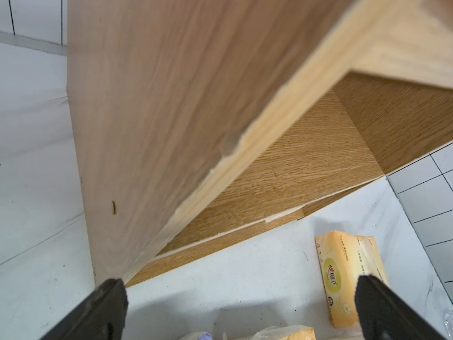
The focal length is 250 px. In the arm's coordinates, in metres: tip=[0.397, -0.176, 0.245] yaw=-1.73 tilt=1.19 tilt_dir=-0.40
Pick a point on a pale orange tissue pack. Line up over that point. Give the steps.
Pale orange tissue pack: at (349, 256)
Where the gripper would land: (117, 327)
Gap right in the picture ≈ 0.305 m
Gap up in the picture ≈ 0.089 m
Picture right, in the arm's axes = (cos(yaw), sin(yaw)) = (cos(-1.73), sin(-1.73)) = (-0.159, -0.987)
Picture up, in the arm's axes = (-sin(yaw), cos(yaw)) = (0.987, -0.159)
Move = gap right × picture right + gap up × picture up = 0.305 × (-0.159, -0.987) + 0.089 × (0.987, -0.159) = (0.039, -0.315) m
Goal = tip + move = (0.397, -0.176) + (0.039, -0.315) = (0.436, -0.491) m
Length of the move = √(0.039² + (-0.315)²) = 0.317 m
Already lined up (within 0.02 m)? 0.317 ≥ 0.02, so no
